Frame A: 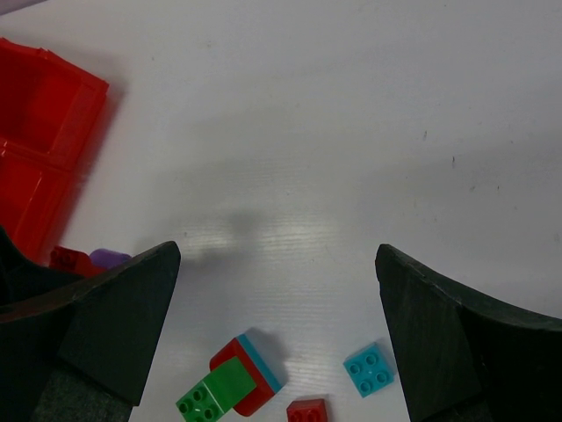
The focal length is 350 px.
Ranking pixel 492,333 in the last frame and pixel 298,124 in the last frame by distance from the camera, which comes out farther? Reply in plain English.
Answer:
Of pixel 492,333 in the last frame and pixel 298,124 in the last frame, the one sitting further away is pixel 298,124 in the last frame.
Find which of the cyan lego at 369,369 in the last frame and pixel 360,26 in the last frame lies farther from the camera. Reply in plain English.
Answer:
Checking the cyan lego at 369,369 in the last frame against pixel 360,26 in the last frame, the farther from the camera turns out to be pixel 360,26 in the last frame.
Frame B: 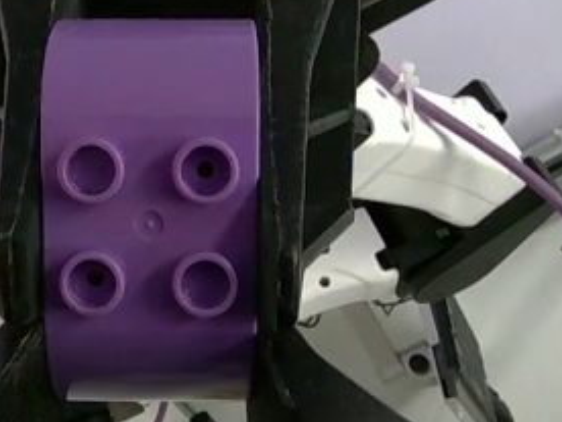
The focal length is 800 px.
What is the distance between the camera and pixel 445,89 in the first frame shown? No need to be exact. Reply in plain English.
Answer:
The camera is separated from pixel 445,89 in the first frame shown by 33 cm.
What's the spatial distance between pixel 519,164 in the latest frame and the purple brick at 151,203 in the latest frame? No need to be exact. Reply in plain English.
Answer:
The purple brick at 151,203 in the latest frame lies at a distance from pixel 519,164 in the latest frame of about 39 cm.
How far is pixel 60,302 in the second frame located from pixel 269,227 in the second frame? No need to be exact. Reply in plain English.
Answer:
The actual distance between pixel 60,302 in the second frame and pixel 269,227 in the second frame is close to 3 cm.
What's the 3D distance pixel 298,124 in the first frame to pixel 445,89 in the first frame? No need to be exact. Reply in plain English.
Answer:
As the crow flies, pixel 298,124 in the first frame to pixel 445,89 in the first frame is 15 cm.
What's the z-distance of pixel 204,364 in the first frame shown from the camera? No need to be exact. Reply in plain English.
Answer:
The depth of pixel 204,364 in the first frame shown is 36 cm.
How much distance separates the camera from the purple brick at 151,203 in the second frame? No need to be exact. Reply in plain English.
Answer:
The depth of the purple brick at 151,203 in the second frame is 11 cm.
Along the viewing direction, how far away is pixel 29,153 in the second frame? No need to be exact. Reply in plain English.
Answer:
The estimated depth of pixel 29,153 in the second frame from the camera is 11 cm.
